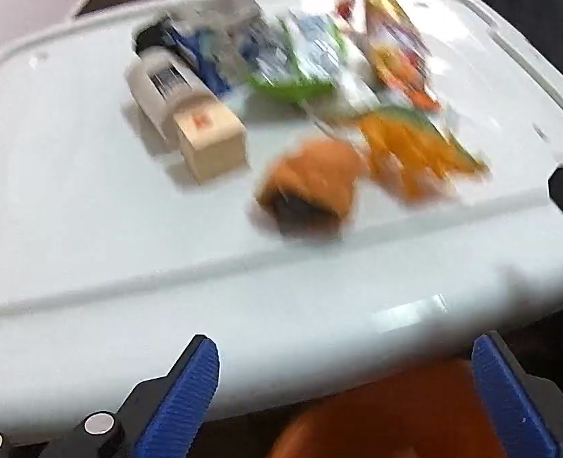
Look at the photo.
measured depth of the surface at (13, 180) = 27.9 centimetres
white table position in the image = (74, 231)
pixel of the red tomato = red tomato not found
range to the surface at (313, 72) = 28.5 centimetres
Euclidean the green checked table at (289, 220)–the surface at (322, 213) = can't see any green checked table
